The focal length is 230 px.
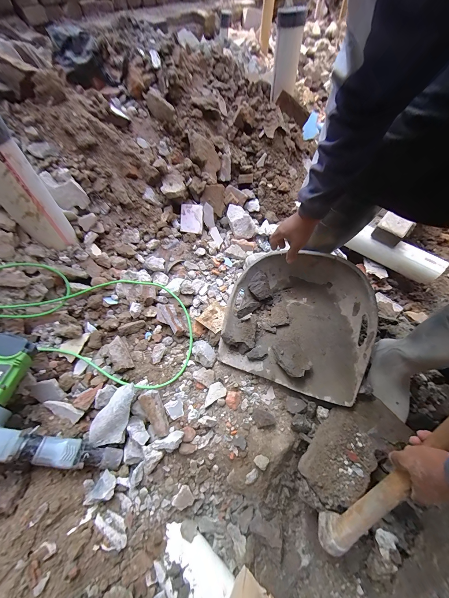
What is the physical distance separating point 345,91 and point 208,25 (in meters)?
2.11

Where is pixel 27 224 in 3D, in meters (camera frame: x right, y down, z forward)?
(-0.536, -0.202, 0.631)

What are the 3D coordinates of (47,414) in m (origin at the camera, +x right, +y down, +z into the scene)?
(-0.437, 0.285, 0.572)

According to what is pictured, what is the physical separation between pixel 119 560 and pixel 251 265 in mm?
768

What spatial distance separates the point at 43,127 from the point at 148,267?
0.52m

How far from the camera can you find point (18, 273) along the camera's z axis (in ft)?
2.00

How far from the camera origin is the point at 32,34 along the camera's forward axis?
3.589 ft

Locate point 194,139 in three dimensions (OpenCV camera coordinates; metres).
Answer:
(-0.118, -0.633, 0.918)

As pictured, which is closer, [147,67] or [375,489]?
[375,489]

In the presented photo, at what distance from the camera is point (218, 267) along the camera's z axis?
884 millimetres

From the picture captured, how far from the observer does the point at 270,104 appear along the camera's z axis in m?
1.12

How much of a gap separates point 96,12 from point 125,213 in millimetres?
1474

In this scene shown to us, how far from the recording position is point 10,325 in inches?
24.28

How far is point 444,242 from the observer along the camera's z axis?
48.14 inches

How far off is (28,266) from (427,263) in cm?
139.3

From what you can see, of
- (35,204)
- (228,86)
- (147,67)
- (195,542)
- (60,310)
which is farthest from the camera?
(228,86)

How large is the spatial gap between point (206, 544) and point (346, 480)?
356 millimetres

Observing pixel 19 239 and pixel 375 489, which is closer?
pixel 375 489

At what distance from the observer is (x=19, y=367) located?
20.60 inches

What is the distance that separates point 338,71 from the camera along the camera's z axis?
305 millimetres

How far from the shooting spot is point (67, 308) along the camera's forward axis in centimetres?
70.5

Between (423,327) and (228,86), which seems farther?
(228,86)

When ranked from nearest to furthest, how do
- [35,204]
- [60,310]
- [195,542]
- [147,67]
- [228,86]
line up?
[195,542] → [35,204] → [60,310] → [147,67] → [228,86]
